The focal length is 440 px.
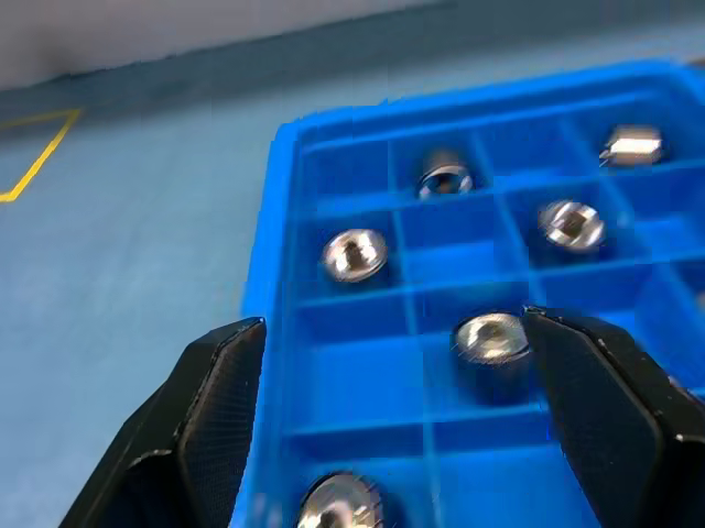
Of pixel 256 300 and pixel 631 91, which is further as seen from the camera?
pixel 631 91

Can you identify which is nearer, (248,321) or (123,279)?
(248,321)

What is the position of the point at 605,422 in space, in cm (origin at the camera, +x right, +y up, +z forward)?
(4.2, -2.6, 7.1)

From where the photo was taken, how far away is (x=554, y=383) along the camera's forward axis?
89 millimetres

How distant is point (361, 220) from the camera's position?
21.9 centimetres

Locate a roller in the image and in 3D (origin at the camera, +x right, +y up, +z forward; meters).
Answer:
[491,338], at (0.054, -0.028, 0.168)

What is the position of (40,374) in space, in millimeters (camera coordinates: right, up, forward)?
(-197, -68, 269)

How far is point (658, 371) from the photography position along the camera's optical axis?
0.068 meters

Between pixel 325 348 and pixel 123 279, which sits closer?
pixel 325 348

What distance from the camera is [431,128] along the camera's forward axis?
0.240 metres

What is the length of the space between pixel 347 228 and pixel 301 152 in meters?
0.057

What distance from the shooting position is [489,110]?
0.236m

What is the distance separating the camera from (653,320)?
17.9 centimetres

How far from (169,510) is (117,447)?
0.042 feet

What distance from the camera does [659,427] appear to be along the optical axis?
0.061 m

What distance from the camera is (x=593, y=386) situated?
0.242ft

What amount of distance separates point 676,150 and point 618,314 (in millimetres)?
92

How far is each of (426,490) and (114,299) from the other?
0.819 feet
